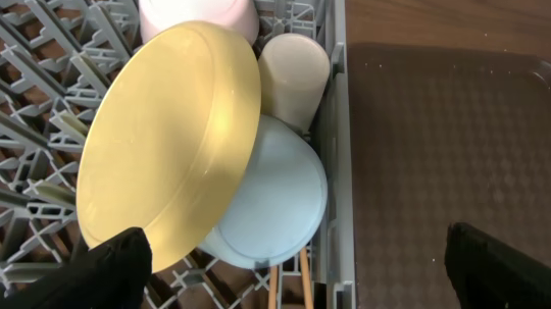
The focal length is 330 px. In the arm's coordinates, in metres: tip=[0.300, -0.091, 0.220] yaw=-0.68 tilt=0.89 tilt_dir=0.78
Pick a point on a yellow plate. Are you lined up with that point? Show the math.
Yellow plate: at (172, 134)
Where the gripper would land if lowered vertically: (262, 262)
Error right in the picture ≈ -0.058 m
Error up in the picture ≈ 0.067 m
Picture right, in the arm's axes = (cos(yaw), sin(yaw)) = (cos(-0.68), sin(-0.68)) = (0.778, -0.629)
Picture up, in the arm's axes = (-sin(yaw), cos(yaw)) = (0.629, 0.778)
Move = error right * picture right + error up * picture up = -0.058 * (0.778, -0.629) + 0.067 * (0.629, 0.778) = (-0.003, 0.089) m
Goal = tip + move = (0.300, -0.091) + (-0.003, 0.089) = (0.297, -0.002) m
Distance to move = sqrt((-0.003)^2 + 0.089^2) = 0.089 m
Lined up (within 0.02 m)? 0.089 >= 0.02, so no
